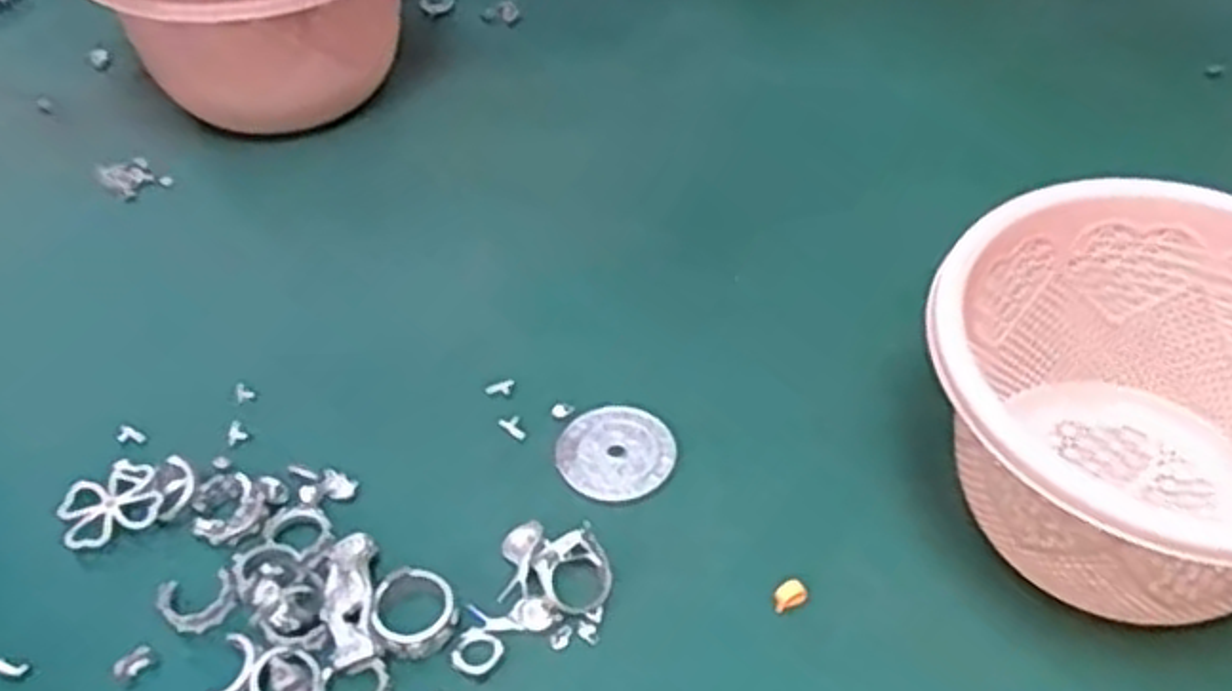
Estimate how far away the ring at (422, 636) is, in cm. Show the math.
Endpoints: (413, 567), (413, 658)
True span ≈ 2.9 cm
Span in the image = 658 − 567 = 91 px
Focal length ≈ 1160 px
Depth = focal length × true span ÷ span in the image = 1160 × 2.9 ÷ 91 = 37.0 cm
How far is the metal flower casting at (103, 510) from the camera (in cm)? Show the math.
Endpoints: (56, 515), (157, 471)
True span ≈ 3.8 cm
Span in the image = √((157 − 56)² + (515 − 471)²) = 110 px
Depth = focal length × true span ÷ span in the image = 1160 × 3.8 ÷ 110 = 40.1 cm
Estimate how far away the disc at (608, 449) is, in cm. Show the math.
Endpoints: (554, 454), (677, 454)
True span ≈ 4.6 cm
Span in the image = 677 − 554 = 123 px
Depth = focal length × true span ÷ span in the image = 1160 × 4.6 ÷ 123 = 43.4 cm
